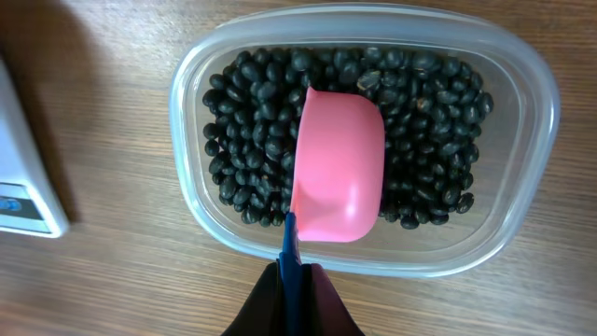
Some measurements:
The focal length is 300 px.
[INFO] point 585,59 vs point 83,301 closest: point 585,59
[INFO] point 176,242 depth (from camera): 0.274 m
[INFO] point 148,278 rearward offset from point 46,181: 0.044 m
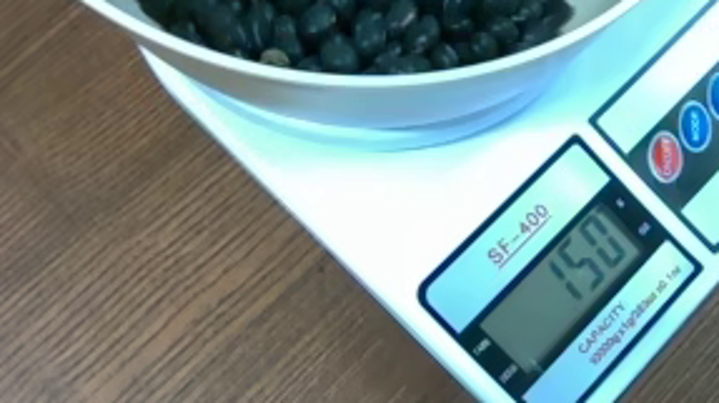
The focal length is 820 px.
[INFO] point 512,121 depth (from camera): 0.236 m
